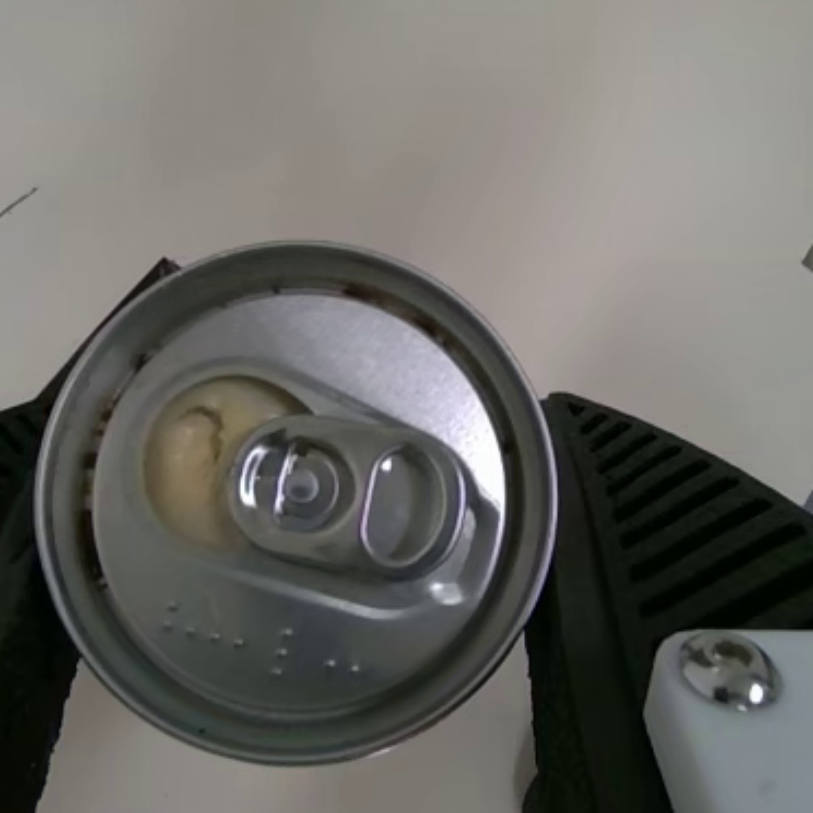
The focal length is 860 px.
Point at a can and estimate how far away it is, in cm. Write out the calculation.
Location: (298, 495)
Edge pixels: (71, 632), (523, 373)
Size in the image = √((523 - 71)² + (632 - 373)²) = 521 px
Real size ≈ 5.9 cm
Distance from the camera = focal length · real size / size in the image = 860 · 5.9 / 521 = 9.7 cm
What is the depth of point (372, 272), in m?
0.107
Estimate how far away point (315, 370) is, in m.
0.103
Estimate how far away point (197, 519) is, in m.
0.097
